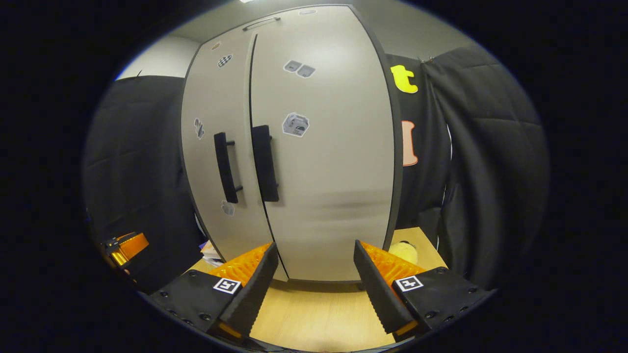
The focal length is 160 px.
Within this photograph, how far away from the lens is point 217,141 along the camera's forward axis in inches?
9.50

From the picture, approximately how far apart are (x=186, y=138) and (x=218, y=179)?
0.512 ft

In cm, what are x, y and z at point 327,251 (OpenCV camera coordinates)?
(3.0, 18.1, 31.8)

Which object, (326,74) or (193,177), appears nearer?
(326,74)

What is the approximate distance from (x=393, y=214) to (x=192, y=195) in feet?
1.58

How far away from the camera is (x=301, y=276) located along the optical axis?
36.6 centimetres

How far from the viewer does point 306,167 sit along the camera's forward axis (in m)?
0.26

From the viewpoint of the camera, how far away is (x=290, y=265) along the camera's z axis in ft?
1.16

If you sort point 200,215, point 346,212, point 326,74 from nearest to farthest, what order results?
point 326,74, point 346,212, point 200,215

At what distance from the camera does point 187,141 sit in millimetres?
274

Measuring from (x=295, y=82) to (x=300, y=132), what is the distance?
4.04 inches

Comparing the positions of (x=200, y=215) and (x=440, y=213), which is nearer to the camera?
(x=200, y=215)

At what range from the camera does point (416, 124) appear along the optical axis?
0.78 metres

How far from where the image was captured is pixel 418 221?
90.1 centimetres

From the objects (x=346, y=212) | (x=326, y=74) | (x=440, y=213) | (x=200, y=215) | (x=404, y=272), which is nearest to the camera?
(x=404, y=272)

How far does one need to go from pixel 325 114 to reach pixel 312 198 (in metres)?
0.16

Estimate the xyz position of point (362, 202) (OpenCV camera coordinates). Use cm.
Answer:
(8.6, 4.6, 27.0)

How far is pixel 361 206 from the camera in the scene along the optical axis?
27.3 cm

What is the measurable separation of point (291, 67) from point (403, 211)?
106.1cm

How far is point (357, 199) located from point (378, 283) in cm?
20.1

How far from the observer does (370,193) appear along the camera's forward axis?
26.3cm

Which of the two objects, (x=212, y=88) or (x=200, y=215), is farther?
(x=200, y=215)

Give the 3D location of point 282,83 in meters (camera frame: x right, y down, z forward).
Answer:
(-0.056, -0.189, 0.218)
